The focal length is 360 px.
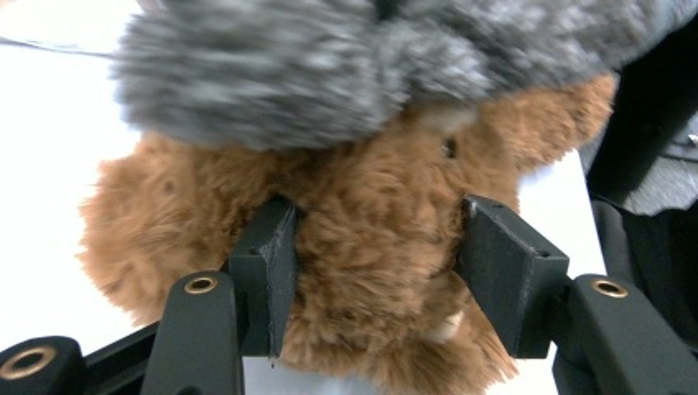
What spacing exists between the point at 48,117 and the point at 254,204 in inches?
10.09

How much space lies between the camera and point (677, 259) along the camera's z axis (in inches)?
10.53

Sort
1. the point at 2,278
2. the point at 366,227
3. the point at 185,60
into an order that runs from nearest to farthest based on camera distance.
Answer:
the point at 185,60 < the point at 366,227 < the point at 2,278

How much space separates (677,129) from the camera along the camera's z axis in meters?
0.382

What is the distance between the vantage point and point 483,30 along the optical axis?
85mm

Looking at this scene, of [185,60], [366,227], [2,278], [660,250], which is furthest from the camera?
[660,250]

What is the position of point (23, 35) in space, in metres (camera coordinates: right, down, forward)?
(-0.283, -0.141, 0.310)

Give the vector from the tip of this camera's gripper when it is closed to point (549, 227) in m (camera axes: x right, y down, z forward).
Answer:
(0.102, 0.009, 0.086)

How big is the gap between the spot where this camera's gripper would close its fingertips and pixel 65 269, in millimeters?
176

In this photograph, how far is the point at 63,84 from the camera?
27.3 centimetres

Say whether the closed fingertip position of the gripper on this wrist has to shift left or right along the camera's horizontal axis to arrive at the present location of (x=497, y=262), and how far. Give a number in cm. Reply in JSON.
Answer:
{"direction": "right", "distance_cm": 2.3}

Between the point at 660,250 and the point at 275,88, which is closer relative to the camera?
the point at 275,88

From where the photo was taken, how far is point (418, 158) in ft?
0.291

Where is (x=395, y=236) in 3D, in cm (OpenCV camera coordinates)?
(1.1, 0.9, 8.7)

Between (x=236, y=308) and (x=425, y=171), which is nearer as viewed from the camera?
(x=236, y=308)

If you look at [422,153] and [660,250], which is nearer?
[422,153]

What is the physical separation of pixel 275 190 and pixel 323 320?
0.036 meters

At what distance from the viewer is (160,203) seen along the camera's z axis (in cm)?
9.0

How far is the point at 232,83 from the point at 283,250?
3.6 centimetres

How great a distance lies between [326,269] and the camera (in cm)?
8.9

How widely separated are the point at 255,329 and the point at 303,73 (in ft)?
0.163

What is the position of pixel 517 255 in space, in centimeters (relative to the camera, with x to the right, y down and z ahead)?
(3.3, 1.1, 7.0)

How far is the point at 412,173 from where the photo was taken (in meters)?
0.088

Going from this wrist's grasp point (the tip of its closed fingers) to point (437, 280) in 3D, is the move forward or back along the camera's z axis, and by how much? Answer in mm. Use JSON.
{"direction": "back", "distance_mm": 19}

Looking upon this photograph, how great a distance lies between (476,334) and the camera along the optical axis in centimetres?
10.0

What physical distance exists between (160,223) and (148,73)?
41 mm

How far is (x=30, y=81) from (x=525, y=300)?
0.366m
